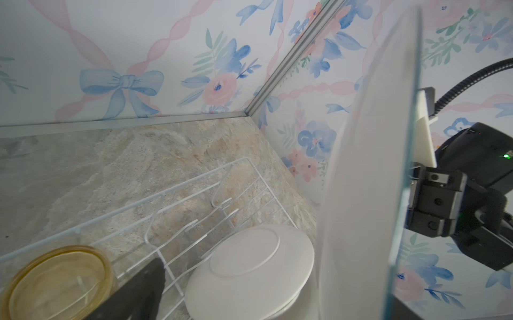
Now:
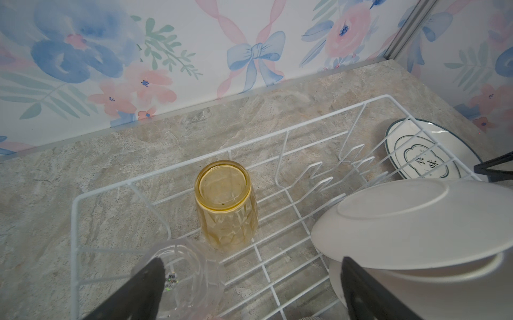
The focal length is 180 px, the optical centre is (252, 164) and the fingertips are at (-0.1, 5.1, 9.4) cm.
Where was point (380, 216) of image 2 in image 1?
[242, 275]
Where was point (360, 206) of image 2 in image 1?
[229, 262]
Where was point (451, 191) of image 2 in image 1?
[281, 242]
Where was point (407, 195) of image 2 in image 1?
[258, 248]
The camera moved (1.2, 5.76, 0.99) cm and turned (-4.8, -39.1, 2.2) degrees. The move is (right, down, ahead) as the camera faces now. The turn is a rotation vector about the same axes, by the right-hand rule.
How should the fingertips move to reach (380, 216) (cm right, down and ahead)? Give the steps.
In image 1: (242, 275)
Lens distortion: small, but non-square pixels can throw off triangulation
Depth ≈ 18.2 cm
Right of the camera ≈ 13.0 cm
Down from the camera ≈ 4.9 cm
From the fingertips = (right, down, depth) − fingertips = (13.0, 4.9, 18.2) − (-0.1, 5.1, 9.4) = (13.1, -0.2, 8.8) cm
Is that point where the fingertips would close? no
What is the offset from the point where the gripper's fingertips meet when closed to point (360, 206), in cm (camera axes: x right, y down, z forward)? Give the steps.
In image 1: (229, 262)
Lens distortion: small, but non-square pixels can throw off triangulation
Depth ≈ 21.9 cm
Right of the camera ≈ 13.3 cm
Down from the camera ≈ 4.8 cm
From the fingertips = (right, down, depth) − fingertips = (13.3, 4.8, 21.9) − (-0.1, 5.1, 9.4) = (13.4, -0.3, 12.5) cm
Is that point where the fingertips would close? no
